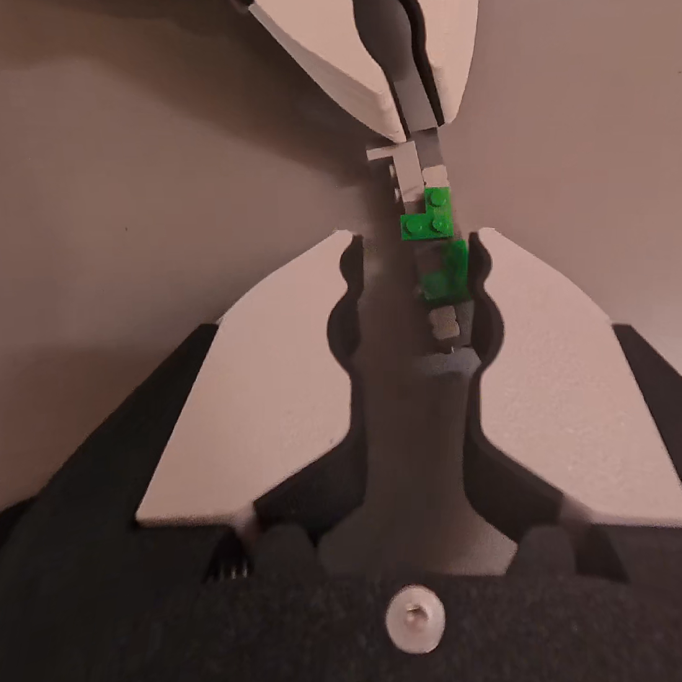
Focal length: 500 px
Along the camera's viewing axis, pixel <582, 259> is 16.5 cm out.
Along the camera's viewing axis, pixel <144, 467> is 7.6 cm out.
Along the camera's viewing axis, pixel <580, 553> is 6.6 cm out.
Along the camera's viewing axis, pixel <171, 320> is 18.4 cm out.
